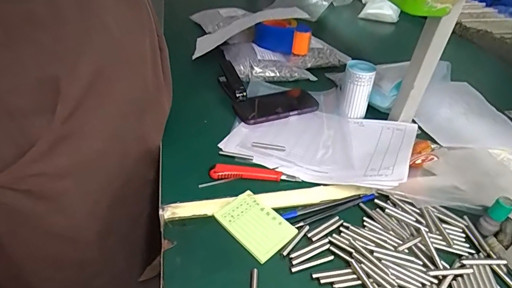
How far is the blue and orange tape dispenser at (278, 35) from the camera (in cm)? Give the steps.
Opposite edges: (254, 32), (310, 40)
Physical size across the line of sight ≈ 13.8 cm
Size in the image = √((310 - 254)² + (40 - 32)²) = 57 px
Focal length ≈ 340 px
Distance = focal length · physical size / size in the image = 340 · 13.8 / 57 = 82.3 cm
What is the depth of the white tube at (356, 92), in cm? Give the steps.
Opposite edges: (362, 60), (349, 118)
Physical size across the line of sight ≈ 11.6 cm
Size in the image = √((362 - 349)² + (118 - 60)²) = 59 px
Distance = focal length · physical size / size in the image = 340 · 11.6 / 59 = 66.8 cm
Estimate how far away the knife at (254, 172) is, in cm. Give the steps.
Opposite edges: (209, 176), (298, 178)
Physical size across the line of sight ≈ 13.8 cm
Size in the image = √((298 - 209)² + (178 - 176)²) = 89 px
Distance = focal length · physical size / size in the image = 340 · 13.8 / 89 = 52.7 cm
